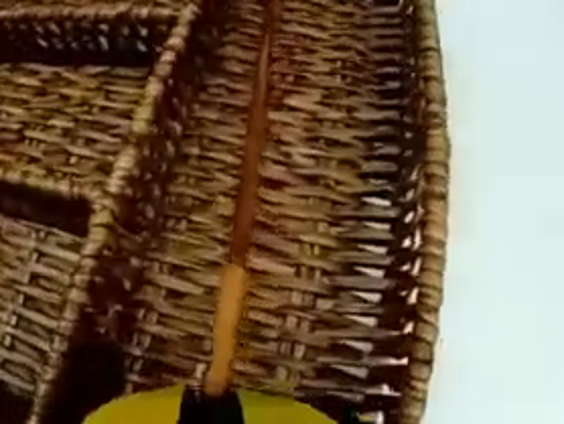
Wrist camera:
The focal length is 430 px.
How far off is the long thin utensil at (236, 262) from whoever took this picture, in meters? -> Roughly 0.157 m.
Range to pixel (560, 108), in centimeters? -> I'd estimate 20.8 cm.
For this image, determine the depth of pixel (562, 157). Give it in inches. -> It's roughly 7.7 in from the lens.
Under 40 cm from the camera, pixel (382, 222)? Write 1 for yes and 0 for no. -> 1
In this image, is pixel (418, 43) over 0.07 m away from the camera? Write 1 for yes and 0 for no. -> 1
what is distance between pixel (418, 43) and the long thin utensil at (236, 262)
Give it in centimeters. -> Estimated: 11.1 cm.
